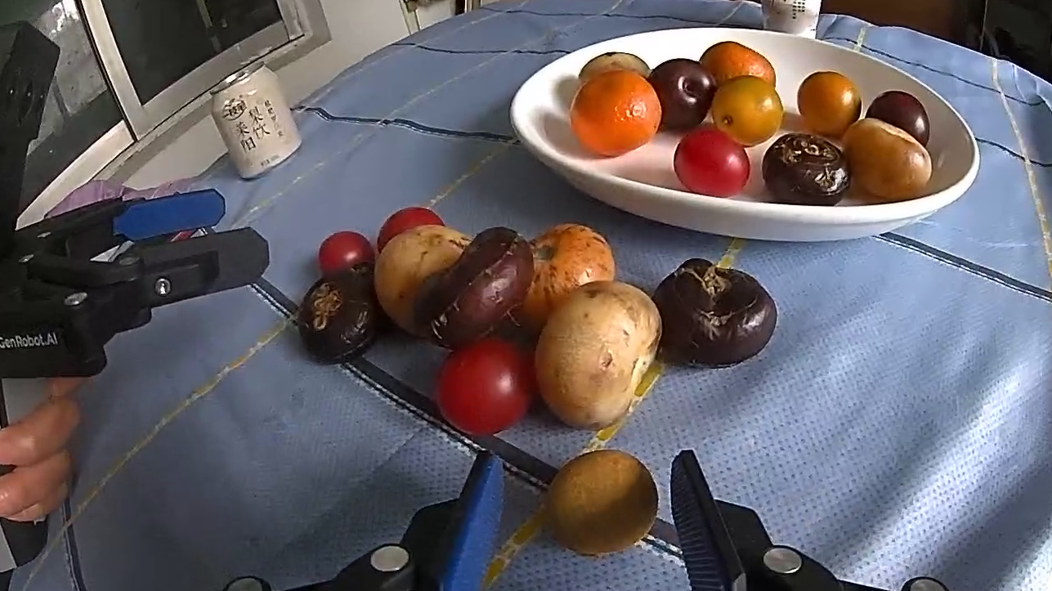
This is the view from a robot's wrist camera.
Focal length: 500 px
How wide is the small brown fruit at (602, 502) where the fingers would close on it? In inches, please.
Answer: 1.1 in
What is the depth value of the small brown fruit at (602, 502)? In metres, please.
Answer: 0.117 m
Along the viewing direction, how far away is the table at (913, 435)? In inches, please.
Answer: 5.3 in
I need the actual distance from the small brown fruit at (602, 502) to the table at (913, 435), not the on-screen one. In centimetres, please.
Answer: 10.3 cm
